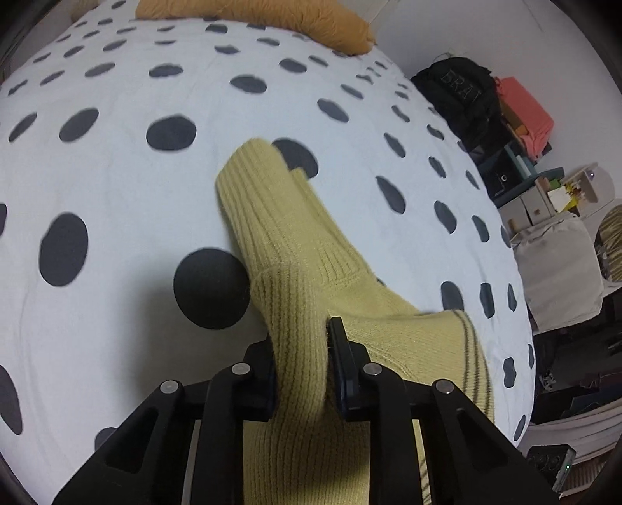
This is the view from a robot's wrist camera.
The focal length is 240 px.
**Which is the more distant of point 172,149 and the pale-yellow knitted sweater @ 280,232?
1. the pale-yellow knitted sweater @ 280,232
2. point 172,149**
2

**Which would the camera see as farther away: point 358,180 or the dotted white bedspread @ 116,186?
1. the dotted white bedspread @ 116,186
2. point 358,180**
2

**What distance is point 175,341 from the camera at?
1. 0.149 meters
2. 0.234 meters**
1

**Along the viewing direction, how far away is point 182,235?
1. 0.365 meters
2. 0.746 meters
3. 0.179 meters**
3

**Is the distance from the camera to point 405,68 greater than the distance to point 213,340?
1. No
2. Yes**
2

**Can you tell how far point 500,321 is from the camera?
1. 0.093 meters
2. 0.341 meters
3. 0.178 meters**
2

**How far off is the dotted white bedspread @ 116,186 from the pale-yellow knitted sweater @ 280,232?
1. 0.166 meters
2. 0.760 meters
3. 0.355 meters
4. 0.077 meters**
1

